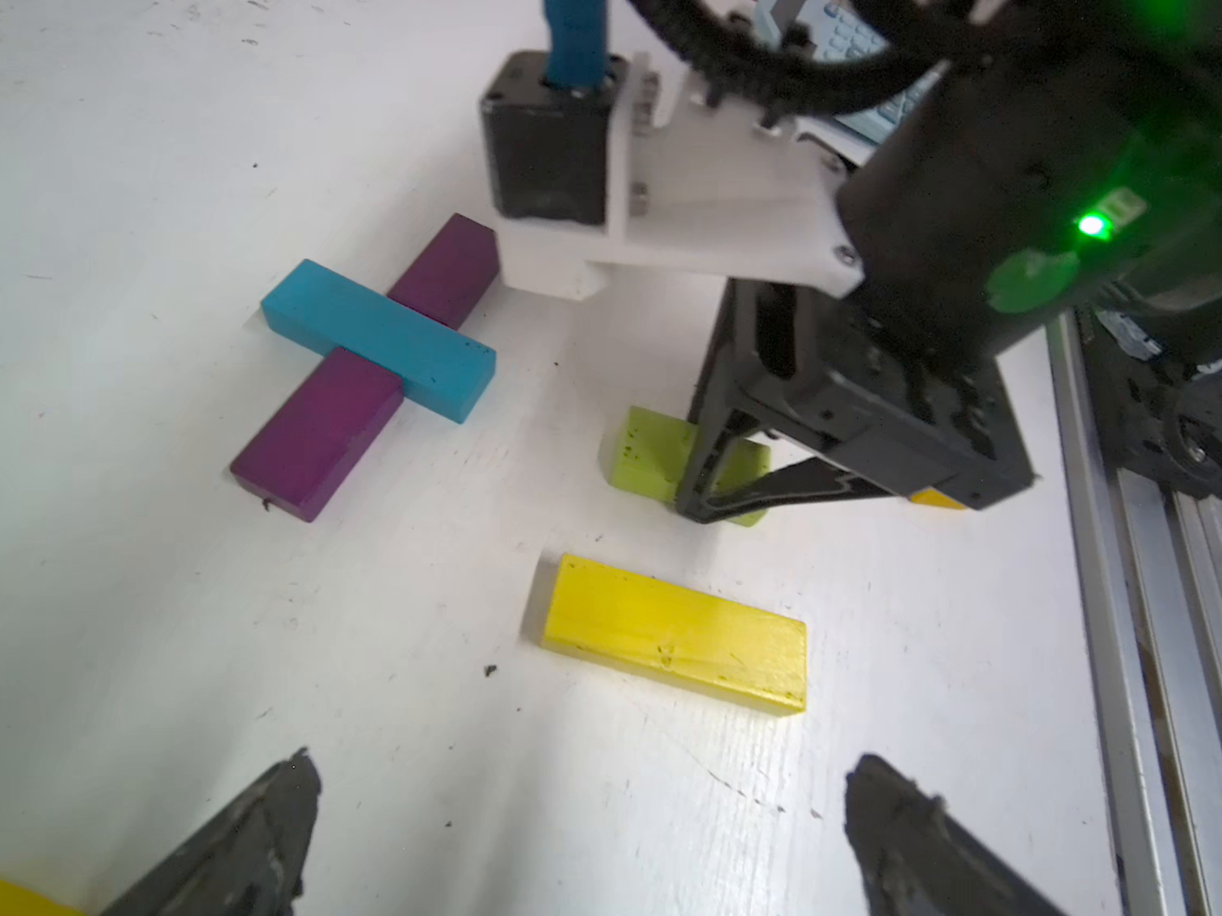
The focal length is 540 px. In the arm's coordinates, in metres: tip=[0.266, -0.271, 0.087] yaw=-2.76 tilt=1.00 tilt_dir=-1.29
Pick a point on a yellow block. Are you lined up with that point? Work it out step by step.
Yellow block: pixel (672, 634)
Spot straight below the gripper: (539, 796)
Gap right in the image ≈ 0.043 m
Gap up in the image ≈ 0.044 m
Image right, in the arm's axes = (cos(yaw), sin(yaw)) = (cos(-2.76), sin(-2.76)) = (-0.928, -0.372)
Image up, in the arm's axes = (-sin(yaw), cos(yaw)) = (0.372, -0.928)
Move = gap right × image right + gap up × image up = 0.043 × (-0.928, -0.372) + 0.044 × (0.372, -0.928) = (-0.024, -0.057) m
Target = tip + move = (0.266, -0.271) + (-0.024, -0.057) = (0.242, -0.328) m
Length of the move = √((-0.024)² + (-0.057)²) = 0.062 m
Lined up (within 0.02 m)? 0.062 ≥ 0.02, so no
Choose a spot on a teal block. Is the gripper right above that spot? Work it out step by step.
Teal block: pixel (322, 311)
Spot straight below the gripper: (539, 796)
Gap right in the image ≈ -0.094 m
Gap up in the image ≈ 0.158 m
Image right, in the arm's axes = (cos(yaw), sin(yaw)) = (cos(-2.76), sin(-2.76)) = (-0.928, -0.372)
Image up, in the arm's axes = (-sin(yaw), cos(yaw)) = (0.372, -0.928)
Move = gap right × image right + gap up × image up = -0.094 × (-0.928, -0.372) + 0.158 × (0.372, -0.928) = (0.146, -0.112) m
Target = tip + move = (0.266, -0.271) + (0.146, -0.112) = (0.412, -0.383) m
Length of the move = √(0.146² + (-0.112)²) = 0.184 m
Lined up (within 0.02 m)? 0.184 ≥ 0.02, so no
